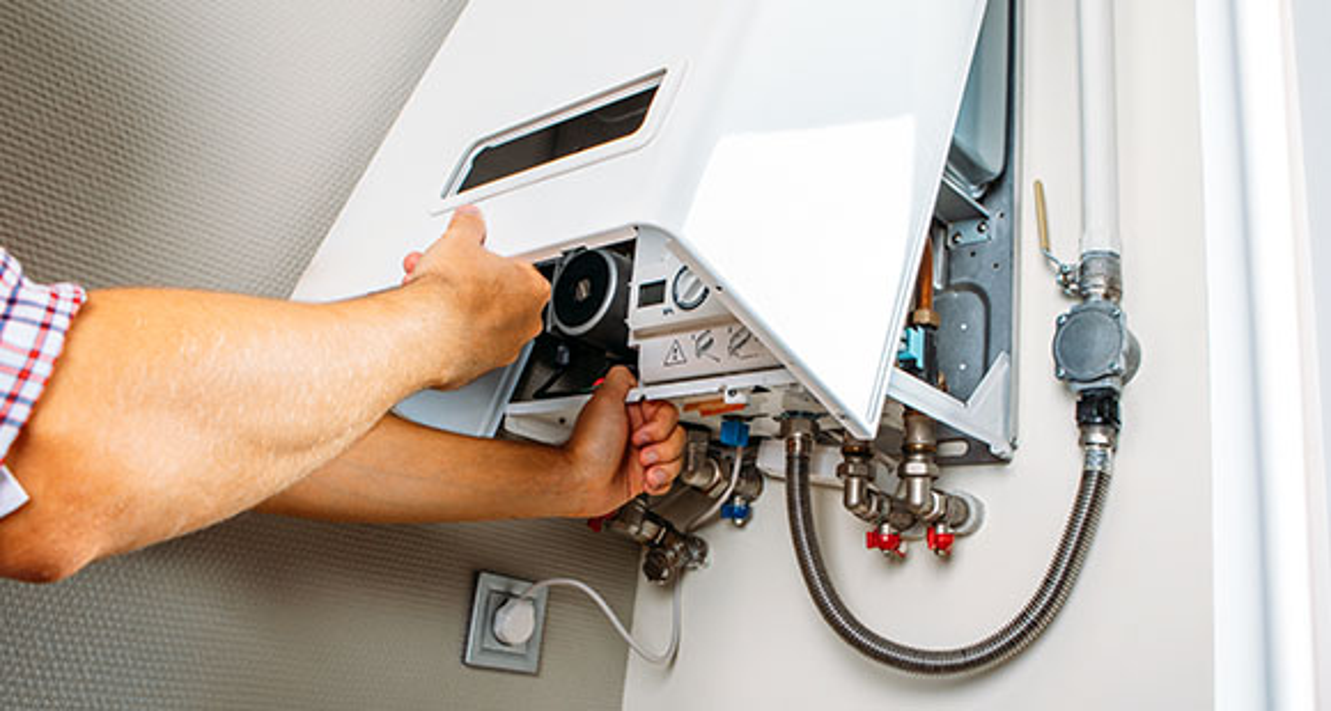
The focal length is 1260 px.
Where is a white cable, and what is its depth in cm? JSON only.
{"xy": [616, 620], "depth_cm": 114.1}
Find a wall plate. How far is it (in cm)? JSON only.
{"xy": [483, 627], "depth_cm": 111.3}
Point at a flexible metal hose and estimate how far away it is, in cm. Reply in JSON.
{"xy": [960, 654], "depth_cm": 90.7}
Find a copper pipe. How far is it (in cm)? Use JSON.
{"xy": [925, 290], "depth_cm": 97.8}
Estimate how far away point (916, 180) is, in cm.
85.5
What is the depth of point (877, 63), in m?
0.85
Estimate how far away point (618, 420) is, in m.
0.97
